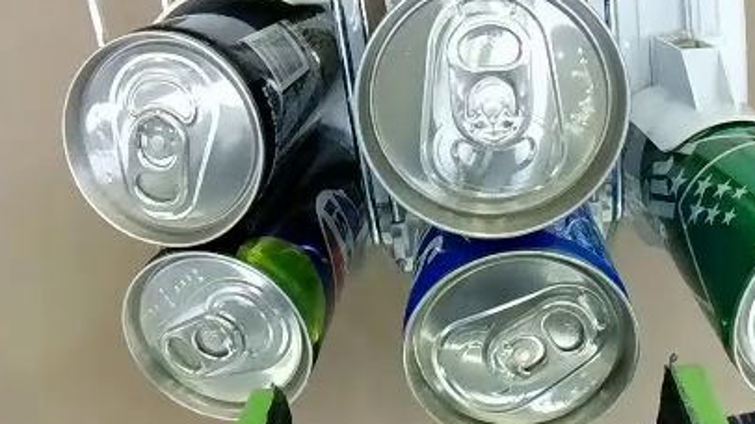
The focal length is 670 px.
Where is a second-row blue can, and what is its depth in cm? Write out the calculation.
Position in the image: (523, 348)
Edge pixels: (404, 347), (634, 317)
Apparent size = sqrt((634 - 404)**2 + (347 - 317)**2) = 232 px
Real size ~ 5.0 cm
Depth = focal length * real size / apparent size = 670 * 5.0 / 232 = 14.4 cm
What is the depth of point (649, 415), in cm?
31.8
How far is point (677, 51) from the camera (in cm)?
21.4
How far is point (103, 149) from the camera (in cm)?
14.9
